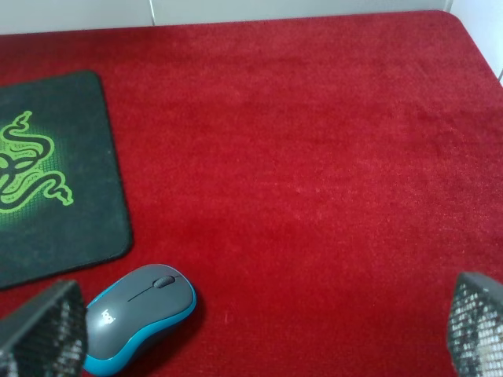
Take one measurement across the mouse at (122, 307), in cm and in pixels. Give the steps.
Physical span ≈ 5.5 cm
Edges: (107, 287), (152, 344)
Apparent span = sqrt((152 - 107)^2 + (344 - 287)^2) = 73 px
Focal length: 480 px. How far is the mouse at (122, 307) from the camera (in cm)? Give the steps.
Depth = focal length * physical span / apparent span = 480 * 5.5 / 73 = 36.2 cm
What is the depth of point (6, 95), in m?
0.55
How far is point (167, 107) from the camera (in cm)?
54.1
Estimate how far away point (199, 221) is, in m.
0.44
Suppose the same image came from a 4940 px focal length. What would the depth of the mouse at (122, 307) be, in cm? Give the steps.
Depth = focal length * physical span / apparent span = 4940 * 5.5 / 73 = 372.2 cm
